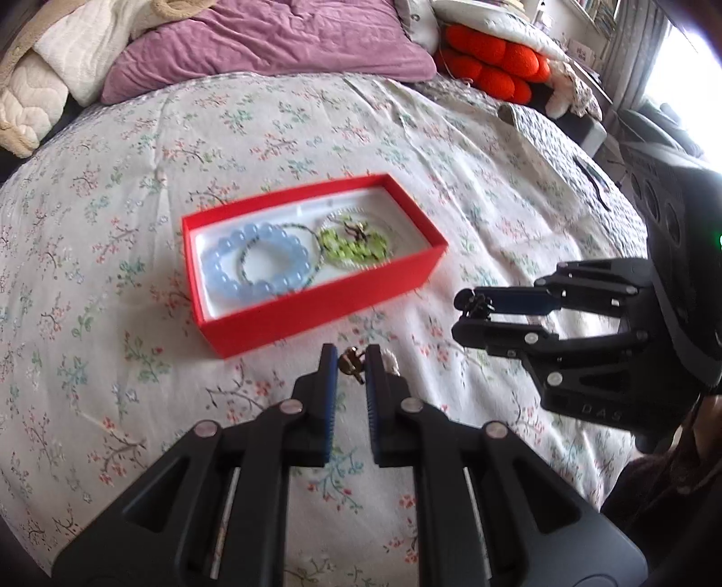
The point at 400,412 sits 7.5 cm from the camera.
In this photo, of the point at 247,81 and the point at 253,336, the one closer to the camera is the point at 253,336.
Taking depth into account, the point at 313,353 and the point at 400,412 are 12.2 cm apart.
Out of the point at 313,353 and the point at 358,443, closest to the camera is the point at 358,443.
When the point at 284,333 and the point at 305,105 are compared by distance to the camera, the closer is the point at 284,333.
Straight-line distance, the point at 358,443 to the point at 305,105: 41.3 cm.
